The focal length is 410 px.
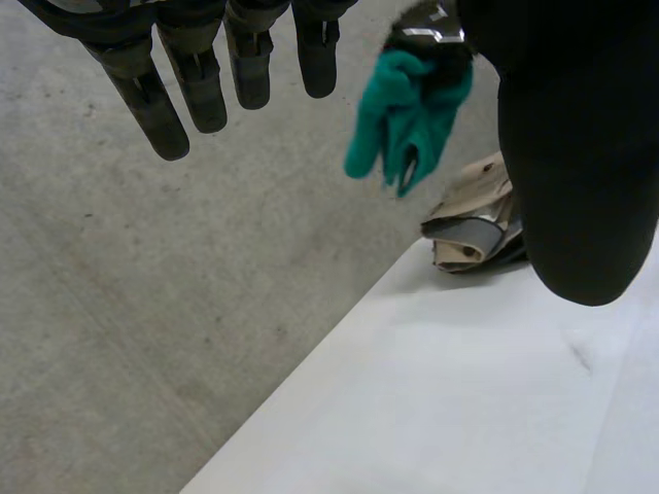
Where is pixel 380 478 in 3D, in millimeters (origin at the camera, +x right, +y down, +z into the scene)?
(48, 221, 390)

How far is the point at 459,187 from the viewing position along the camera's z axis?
0.675 metres

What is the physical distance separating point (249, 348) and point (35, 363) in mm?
314

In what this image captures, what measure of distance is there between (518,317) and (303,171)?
0.536 meters

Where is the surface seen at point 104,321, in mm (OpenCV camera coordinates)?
(-343, 108, 610)

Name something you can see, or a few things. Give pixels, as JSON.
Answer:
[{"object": "cloth", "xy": [407, 115]}]

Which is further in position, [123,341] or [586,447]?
[123,341]

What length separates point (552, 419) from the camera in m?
0.332

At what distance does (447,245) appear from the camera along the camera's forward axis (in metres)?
0.610

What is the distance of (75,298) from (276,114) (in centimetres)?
51.3

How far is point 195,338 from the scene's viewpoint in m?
0.677

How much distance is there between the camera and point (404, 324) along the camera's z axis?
641 mm

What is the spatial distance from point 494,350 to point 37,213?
0.652 m

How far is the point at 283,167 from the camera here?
2.740 feet

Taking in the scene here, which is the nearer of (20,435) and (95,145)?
(20,435)

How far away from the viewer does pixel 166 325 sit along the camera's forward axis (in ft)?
2.155

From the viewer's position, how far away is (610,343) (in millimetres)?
364

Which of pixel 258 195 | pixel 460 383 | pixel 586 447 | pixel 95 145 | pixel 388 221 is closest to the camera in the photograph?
pixel 586 447
